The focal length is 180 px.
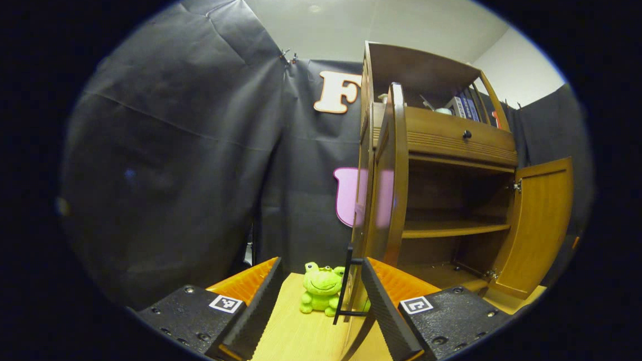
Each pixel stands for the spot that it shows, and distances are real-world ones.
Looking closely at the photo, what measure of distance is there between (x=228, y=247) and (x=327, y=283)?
316 millimetres

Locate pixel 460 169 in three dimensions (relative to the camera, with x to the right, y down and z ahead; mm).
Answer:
(430, -38, 429)

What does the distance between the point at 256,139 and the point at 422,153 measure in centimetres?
50.3

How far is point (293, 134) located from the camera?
76.8 centimetres

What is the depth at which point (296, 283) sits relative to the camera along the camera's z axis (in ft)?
2.073

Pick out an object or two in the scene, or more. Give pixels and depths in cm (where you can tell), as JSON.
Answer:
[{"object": "black handle", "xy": [345, 285]}, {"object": "table", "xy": [286, 338]}, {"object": "green frog toy", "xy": [321, 288], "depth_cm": 44.8}]

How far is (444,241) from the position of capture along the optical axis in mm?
665

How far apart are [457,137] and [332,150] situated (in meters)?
0.501

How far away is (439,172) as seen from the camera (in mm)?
529

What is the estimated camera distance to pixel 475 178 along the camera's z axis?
1.846 ft

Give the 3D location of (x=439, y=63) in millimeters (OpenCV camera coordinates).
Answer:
(526, -591, 493)

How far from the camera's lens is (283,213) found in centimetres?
73.0

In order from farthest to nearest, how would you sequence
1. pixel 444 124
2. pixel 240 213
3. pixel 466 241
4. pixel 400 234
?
1. pixel 466 241
2. pixel 240 213
3. pixel 444 124
4. pixel 400 234

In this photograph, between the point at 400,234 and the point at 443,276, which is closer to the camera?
the point at 400,234

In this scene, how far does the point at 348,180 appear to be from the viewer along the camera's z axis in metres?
0.702

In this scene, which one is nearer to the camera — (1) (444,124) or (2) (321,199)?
(1) (444,124)

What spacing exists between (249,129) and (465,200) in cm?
95.2

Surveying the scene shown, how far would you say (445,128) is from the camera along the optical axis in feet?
1.250
